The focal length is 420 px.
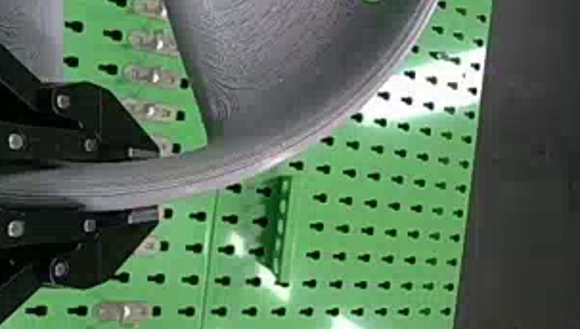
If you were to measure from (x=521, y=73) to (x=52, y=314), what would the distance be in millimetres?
1026

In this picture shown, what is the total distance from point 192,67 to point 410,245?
0.696 meters

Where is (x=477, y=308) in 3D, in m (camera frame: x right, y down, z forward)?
(0.433, 0.333, 0.902)

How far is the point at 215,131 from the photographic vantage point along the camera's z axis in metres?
0.146

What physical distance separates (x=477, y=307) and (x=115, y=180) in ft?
3.194

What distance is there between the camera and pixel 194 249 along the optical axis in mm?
664

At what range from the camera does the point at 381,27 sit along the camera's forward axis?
0.513 ft

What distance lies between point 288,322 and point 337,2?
62.5 cm

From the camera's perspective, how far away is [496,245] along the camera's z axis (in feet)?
3.005

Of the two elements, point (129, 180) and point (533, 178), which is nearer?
point (129, 180)

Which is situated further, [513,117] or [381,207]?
[513,117]

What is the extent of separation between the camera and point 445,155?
78.8 cm

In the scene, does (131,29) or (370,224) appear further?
(370,224)

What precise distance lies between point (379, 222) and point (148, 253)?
15.49 inches

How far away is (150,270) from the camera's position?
63.0cm

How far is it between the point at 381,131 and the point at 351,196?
133 millimetres

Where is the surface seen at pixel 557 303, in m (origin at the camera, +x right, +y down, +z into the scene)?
(0.683, 0.354, 0.976)

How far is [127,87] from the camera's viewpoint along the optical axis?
2.057ft

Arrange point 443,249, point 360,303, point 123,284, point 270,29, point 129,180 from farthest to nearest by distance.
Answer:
point 443,249, point 360,303, point 123,284, point 270,29, point 129,180

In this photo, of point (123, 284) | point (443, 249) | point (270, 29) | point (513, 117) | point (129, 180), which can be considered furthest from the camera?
point (513, 117)

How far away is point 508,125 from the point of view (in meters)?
0.920

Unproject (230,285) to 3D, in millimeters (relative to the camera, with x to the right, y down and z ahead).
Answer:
(-94, 196, 664)

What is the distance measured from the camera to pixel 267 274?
2.243ft
